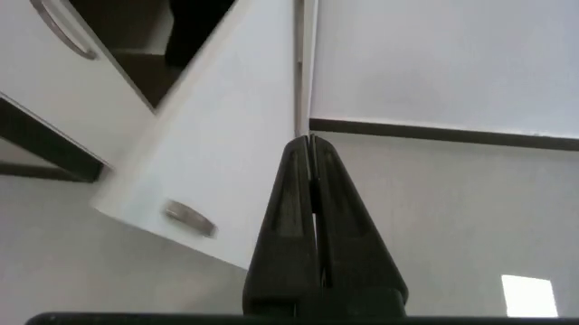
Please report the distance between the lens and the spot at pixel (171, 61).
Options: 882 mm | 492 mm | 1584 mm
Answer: 492 mm
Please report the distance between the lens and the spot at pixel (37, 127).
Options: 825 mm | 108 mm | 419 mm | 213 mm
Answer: 825 mm
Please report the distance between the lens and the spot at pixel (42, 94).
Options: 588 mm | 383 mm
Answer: 588 mm
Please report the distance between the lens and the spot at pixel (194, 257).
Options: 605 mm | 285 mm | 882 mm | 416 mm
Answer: 882 mm
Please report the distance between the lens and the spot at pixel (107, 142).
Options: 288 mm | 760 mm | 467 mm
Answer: 760 mm
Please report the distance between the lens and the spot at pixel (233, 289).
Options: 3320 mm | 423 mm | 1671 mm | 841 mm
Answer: 841 mm
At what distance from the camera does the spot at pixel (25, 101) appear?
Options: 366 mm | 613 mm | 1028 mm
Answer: 613 mm
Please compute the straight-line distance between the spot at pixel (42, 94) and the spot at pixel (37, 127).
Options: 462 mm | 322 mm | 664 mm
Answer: 322 mm
